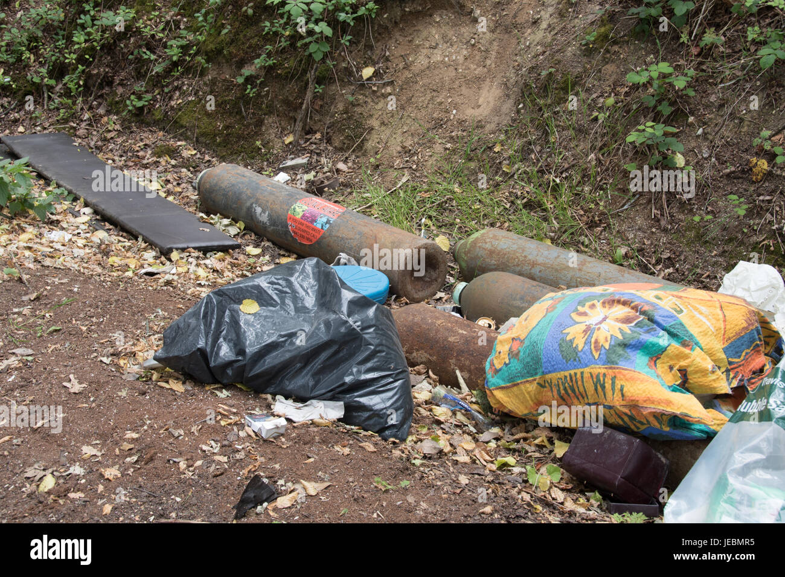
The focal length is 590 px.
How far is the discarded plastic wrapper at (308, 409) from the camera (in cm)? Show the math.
Opposite edges: (272, 407), (343, 414)
Real span ~ 33.4 cm
Span in pixels = sqrt((343 - 272)**2 + (414 - 407)**2) = 71 px
Distance from the camera = focal length * real span / span in pixels = 590 * 33.4 / 71 = 277.5 cm
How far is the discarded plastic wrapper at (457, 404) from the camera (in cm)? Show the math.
Opposite edges: (432, 390), (490, 428)
Real span ~ 38.6 cm
Span in pixels = sqrt((490 - 432)**2 + (428 - 390)**2) = 69 px
Distance from the camera = focal length * real span / span in pixels = 590 * 38.6 / 69 = 330.1 cm
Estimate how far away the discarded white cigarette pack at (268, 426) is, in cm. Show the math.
Opposite edges: (245, 422), (286, 422)
Real span ~ 18.3 cm
Span in pixels = 286 - 245 = 41 px
Distance from the camera = focal length * real span / span in pixels = 590 * 18.3 / 41 = 263.3 cm
